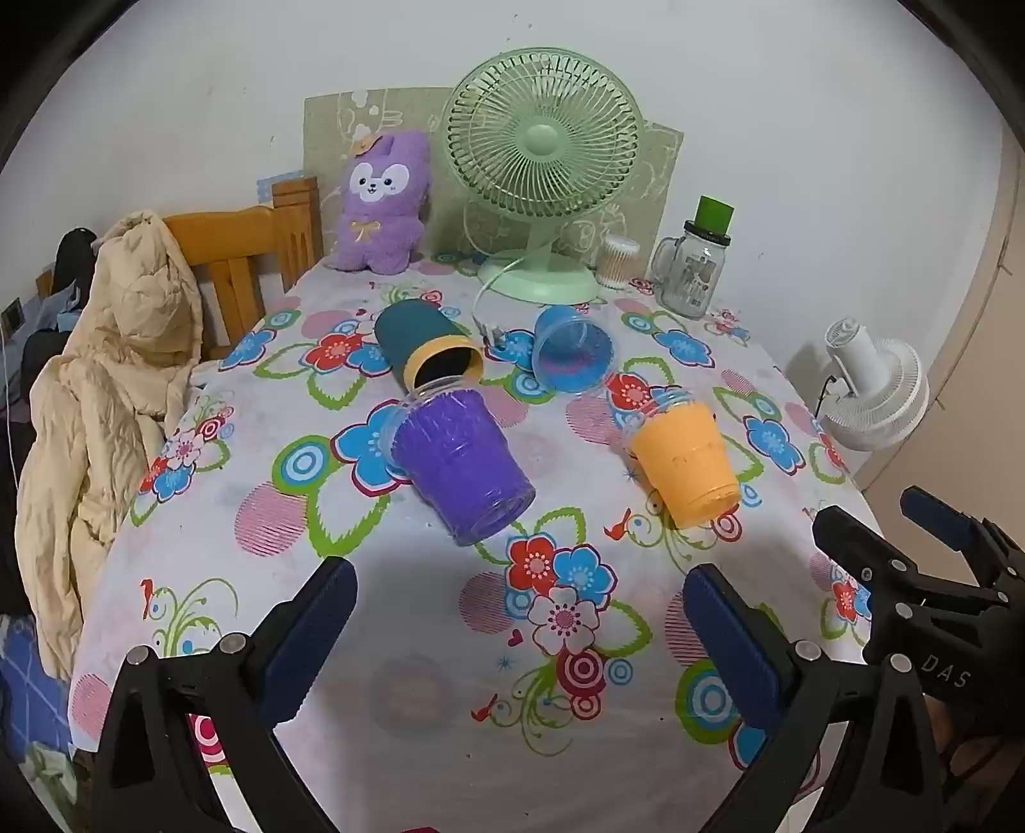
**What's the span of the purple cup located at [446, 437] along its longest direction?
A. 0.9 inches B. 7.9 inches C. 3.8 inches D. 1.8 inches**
C

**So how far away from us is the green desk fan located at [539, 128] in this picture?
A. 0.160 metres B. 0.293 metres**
B

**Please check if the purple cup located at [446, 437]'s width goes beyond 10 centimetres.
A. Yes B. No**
B

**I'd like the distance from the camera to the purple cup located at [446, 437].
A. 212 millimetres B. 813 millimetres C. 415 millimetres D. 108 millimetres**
A

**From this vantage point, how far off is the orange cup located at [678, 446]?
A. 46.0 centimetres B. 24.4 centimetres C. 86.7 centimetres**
B

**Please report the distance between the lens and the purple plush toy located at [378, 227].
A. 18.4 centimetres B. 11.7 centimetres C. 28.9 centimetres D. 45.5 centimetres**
D

